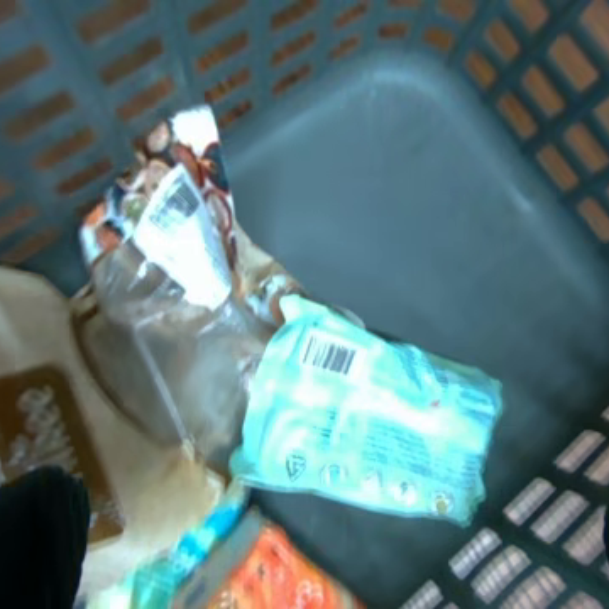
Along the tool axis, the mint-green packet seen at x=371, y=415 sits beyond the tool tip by 13 cm.
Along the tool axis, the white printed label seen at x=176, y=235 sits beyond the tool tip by 14 cm.
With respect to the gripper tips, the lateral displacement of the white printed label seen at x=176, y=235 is 7 cm left.
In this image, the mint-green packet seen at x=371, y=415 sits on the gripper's right.
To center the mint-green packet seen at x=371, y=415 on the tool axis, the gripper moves 1 cm right and 8 cm down.
